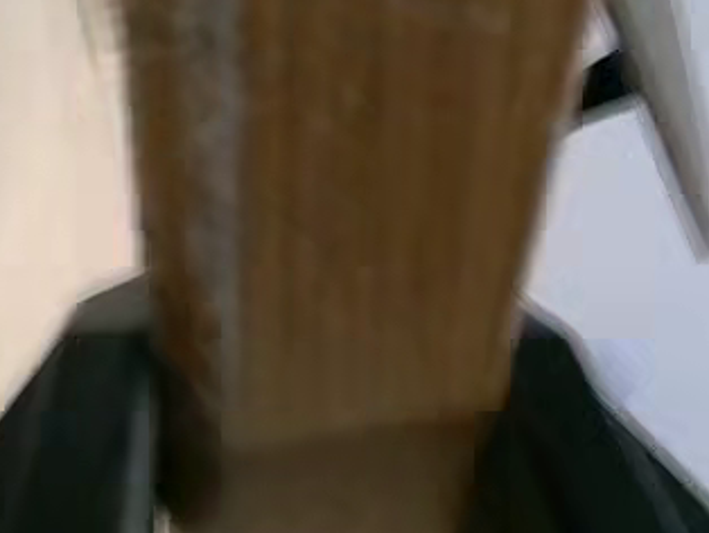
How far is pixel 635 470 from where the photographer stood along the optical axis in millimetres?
66

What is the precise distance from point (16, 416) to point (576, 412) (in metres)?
0.041

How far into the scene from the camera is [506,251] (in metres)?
0.063

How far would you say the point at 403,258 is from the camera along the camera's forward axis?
0.204 ft

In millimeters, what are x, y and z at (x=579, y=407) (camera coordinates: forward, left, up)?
(69, -16, -10)

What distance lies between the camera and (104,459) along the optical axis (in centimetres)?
6.0

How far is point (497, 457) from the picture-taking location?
7.0 centimetres

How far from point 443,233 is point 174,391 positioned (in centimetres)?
2.5

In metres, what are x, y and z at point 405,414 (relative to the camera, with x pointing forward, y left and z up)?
(0.069, -0.004, -0.011)

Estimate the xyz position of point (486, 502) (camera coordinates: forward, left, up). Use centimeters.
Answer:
(7.3, -1.0, -1.8)

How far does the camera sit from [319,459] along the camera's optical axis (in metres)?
0.071

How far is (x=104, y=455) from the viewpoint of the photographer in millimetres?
60

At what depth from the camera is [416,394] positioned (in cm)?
6.8

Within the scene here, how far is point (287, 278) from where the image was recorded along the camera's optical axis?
62 millimetres

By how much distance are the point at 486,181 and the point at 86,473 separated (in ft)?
0.110
